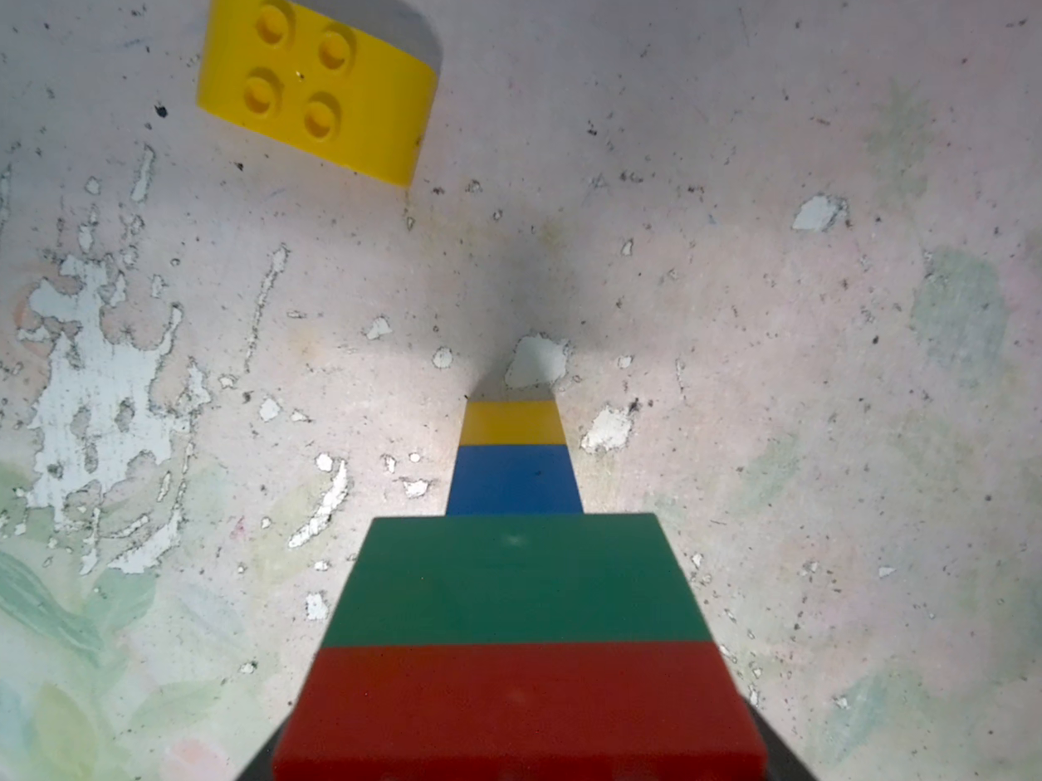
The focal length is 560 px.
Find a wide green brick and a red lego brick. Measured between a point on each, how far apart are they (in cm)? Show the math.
Wide green brick: at (452, 579), depth ≈ 9.1 cm
Red lego brick: at (574, 763), depth ≈ 6.5 cm
Gap across the image ≈ 2.0 cm
Depth gap = 9.1 - 6.5 = 2.6 cm
Distance = sqrt(gap across the image^2 + depth gap^2) = sqrt(2.0^2 + 2.6^2) = 3.3 cm
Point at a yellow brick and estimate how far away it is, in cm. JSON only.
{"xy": [302, 78], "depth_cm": 15.1}
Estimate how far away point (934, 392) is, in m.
0.203
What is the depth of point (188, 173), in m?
0.176
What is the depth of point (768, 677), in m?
0.238
